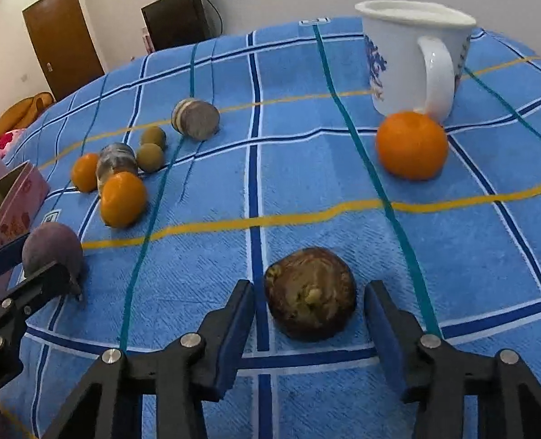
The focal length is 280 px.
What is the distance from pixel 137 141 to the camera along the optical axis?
0.873 ft

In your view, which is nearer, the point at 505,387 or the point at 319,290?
the point at 505,387

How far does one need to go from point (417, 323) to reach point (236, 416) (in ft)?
0.268

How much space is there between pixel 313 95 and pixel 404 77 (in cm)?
10.4

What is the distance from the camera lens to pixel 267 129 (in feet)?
0.722

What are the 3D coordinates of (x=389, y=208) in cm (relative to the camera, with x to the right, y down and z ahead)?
(6.5, -0.6, 14.2)

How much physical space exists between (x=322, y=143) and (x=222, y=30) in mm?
1725

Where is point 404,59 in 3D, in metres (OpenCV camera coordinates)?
(0.090, -0.113, 0.155)

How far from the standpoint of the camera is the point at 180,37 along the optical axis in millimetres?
1553

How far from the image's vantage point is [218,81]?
0.923ft

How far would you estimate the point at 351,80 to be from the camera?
25.3cm

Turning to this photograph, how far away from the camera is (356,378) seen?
9.5cm

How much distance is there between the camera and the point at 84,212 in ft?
0.694

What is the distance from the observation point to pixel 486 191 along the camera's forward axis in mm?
138

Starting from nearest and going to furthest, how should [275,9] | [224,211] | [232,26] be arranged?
[224,211]
[275,9]
[232,26]

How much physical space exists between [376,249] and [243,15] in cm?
164.5

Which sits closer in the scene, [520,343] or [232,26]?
[520,343]

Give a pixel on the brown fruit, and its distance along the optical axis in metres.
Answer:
(310, 293), 0.103 metres
